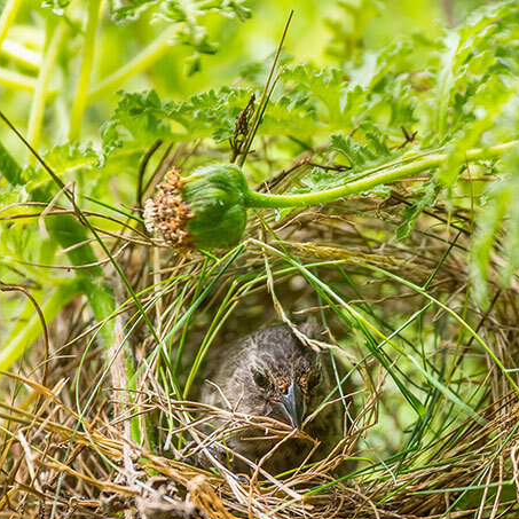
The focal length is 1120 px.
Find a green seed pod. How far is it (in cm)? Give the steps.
Pixel: (201, 207)
Edge pixels: (147, 222), (249, 193)
Span in the image = √((249 - 147)² + (222 - 193)²) = 106 px
True span ≈ 2.2 cm
Depth = focal length × true span / span in the image = 1120 × 2.2 / 106 = 23.2 cm
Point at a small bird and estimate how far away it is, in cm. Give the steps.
Pixel: (276, 398)
Edge pixels: (243, 337), (311, 461)
Span in the image = √((311 - 243)² + (461 - 337)²) = 141 px
True span ≈ 4.1 cm
Depth = focal length × true span / span in the image = 1120 × 4.1 / 141 = 32.6 cm
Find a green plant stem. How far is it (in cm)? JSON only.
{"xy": [446, 157], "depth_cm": 21.4}
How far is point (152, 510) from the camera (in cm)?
19.9
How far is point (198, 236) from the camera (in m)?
0.234
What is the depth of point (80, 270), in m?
0.266
